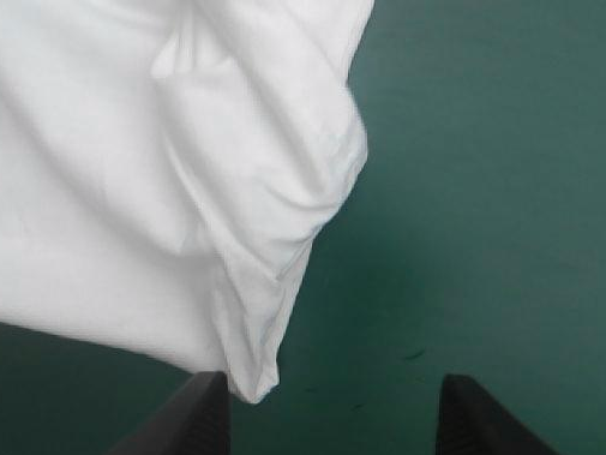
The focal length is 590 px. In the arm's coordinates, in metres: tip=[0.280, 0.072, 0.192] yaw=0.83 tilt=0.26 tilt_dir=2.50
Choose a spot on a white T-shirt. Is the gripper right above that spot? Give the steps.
White T-shirt: pixel (151, 155)
Where the gripper would land: (337, 314)
Offset right in the image ≈ -0.070 m
Offset up in the image ≈ 0.058 m
Image right, in the arm's axes = (cos(yaw), sin(yaw)) = (cos(0.83), sin(0.83)) = (0.675, 0.738)
Image up, in the arm's axes = (-sin(yaw), cos(yaw)) = (-0.738, 0.675)
Move = offset right · image right + offset up · image up = -0.070 · (0.675, 0.738) + 0.058 · (-0.738, 0.675) = (-0.090, -0.013) m
New position = tip + move = (0.280, 0.072) + (-0.090, -0.013) = (0.190, 0.059) m
Length of the move = √((-0.090)² + (-0.013)²) = 0.091 m
Lined up (within 0.02 m)? 0.091 ≥ 0.02, so no
